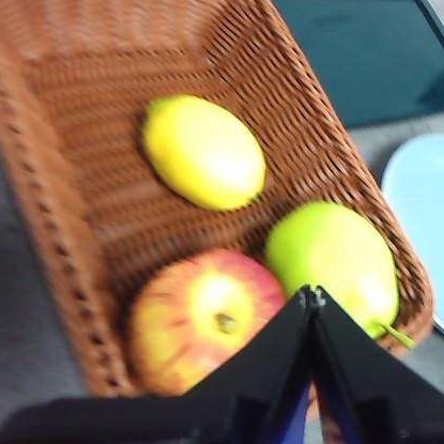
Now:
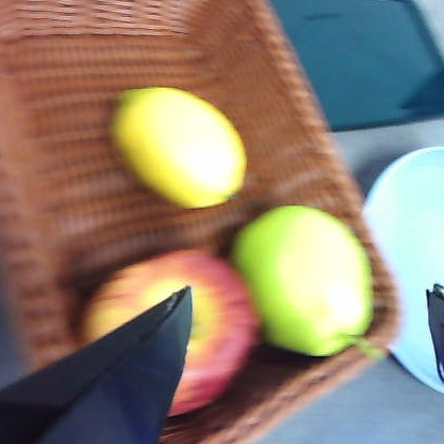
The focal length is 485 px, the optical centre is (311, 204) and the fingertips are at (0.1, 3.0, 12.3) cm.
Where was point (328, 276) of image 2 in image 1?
[358, 269]
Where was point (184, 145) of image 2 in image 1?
[209, 150]
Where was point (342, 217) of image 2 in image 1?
[366, 212]
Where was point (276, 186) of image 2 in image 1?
[299, 185]
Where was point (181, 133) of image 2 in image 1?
[205, 139]
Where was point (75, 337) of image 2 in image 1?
[119, 336]
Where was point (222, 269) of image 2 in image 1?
[255, 266]
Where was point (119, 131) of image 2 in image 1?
[147, 140]
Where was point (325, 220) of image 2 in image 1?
[352, 216]
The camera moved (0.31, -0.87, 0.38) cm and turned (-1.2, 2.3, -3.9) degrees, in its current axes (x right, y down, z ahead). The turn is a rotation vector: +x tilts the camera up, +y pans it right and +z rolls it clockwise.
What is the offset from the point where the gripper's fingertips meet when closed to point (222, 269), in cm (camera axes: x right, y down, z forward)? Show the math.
Same point in image 1: (255, 266)
Lens distortion: small
Corrected for the turn = (255, 266) rotated by (1.2, -2.3, 3.9) degrees = (232, 251)
Disparity in y = 251 - 269 = -18 px
Pixels from centre = 251 - 204 = 47 px
Depth = (focal length * move down - pixels from centre * move ahead) / disparity = (485 * (-0.87) - 47 * 0.38) / (-18) = (-421.95 - 17.86) / (-18) = -439.81 / (-18) = 24.4 cm
Right of the camera = (x - centre x) * depth / focal length = (222 - 311) * 24.4 / 485 = -4.5 cm
Down from the camera = (y - centre y) * depth / focal length = (269 - 204) * 24.4 / 485 = 3.3 cm
Offset = (right, down, depth) - fingertips = (-4.5, 3.3, 24.4) - (0.1, 3.0, 12.3) = (-4.6, 0.3, 12.1) cm
Would closing now pinch that exact spot? no
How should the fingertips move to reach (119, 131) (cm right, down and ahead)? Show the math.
Same point in image 1: (147, 140)
Lens distortion: small
Corrected for the turn = (147, 140) rotated by (1.2, -2.3, 3.9) degrees = (130, 117)
Disparity in y = 117 - 131 = -14 px
Pixels from centre = 117 - 204 = -87 px
Depth = (focal length * move down - pixels from centre * move ahead) / disparity = (485 * (-0.87) - (-87) * 0.38) / (-14) = (-421.95 - (-33.06)) / (-14) = -388.89 / (-14) = 27.8 cm
Right of the camera = (x - centre x) * depth / focal length = (119 - 311) * 27.8 / 485 = -11.0 cm
Down from the camera = (y - centre y) * depth / focal length = (131 - 204) * 27.8 / 485 = -4.2 cm
Offset = (right, down, depth) - fingertips = (-11.0, -4.2, 27.8) - (0.1, 3.0, 12.3) = (-11.1, -7.2, 15.5) cm
Would closing now pinch that exact spot? no
